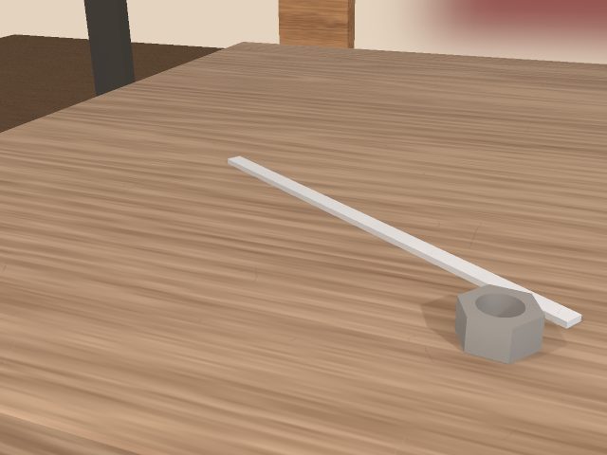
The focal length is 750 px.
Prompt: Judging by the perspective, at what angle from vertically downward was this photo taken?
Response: 66 degrees

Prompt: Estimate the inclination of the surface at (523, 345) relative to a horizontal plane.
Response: 90 degrees

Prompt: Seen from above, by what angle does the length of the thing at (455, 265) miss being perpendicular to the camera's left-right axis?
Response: 36 degrees

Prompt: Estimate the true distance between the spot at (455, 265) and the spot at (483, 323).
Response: 8 cm

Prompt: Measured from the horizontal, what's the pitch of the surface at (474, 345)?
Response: 90 degrees

